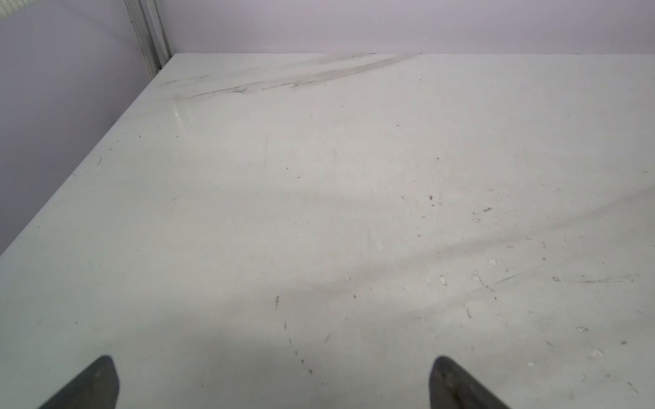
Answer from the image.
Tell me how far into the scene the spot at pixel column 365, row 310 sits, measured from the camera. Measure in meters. 0.178 m
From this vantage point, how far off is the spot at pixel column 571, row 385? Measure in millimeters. 163 mm
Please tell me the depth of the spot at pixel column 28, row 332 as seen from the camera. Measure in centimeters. 15.6 cm
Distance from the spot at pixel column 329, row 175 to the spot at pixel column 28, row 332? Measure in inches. 8.6 in
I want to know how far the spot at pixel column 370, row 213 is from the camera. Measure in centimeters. 22.4 cm
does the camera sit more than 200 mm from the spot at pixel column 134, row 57 yes
